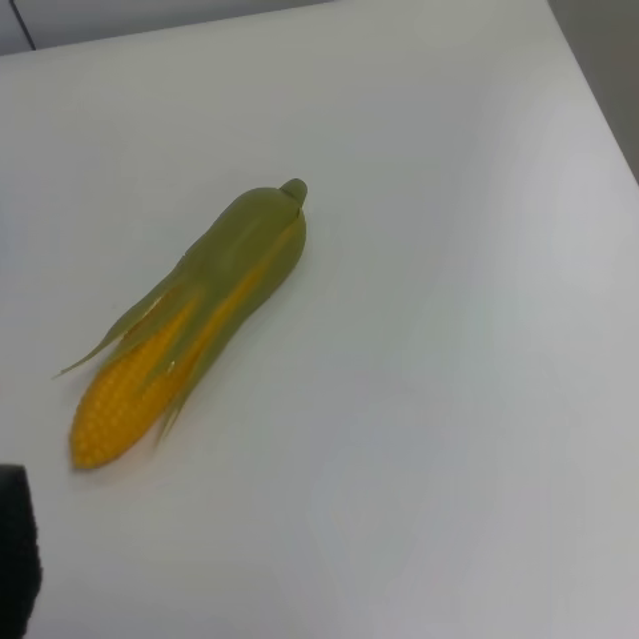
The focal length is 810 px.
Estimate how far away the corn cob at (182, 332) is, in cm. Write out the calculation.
Actual size ≈ 17.2 cm
Edges: (69, 446), (302, 214)
Apparent size = √((302 − 69)² + (446 − 214)²) = 329 px
Distance from the camera = focal length × actual size / apparent size = 810 × 17.2 / 329 = 42.3 cm
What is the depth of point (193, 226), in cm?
50.2
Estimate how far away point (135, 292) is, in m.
0.473
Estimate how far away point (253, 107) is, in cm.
56.8
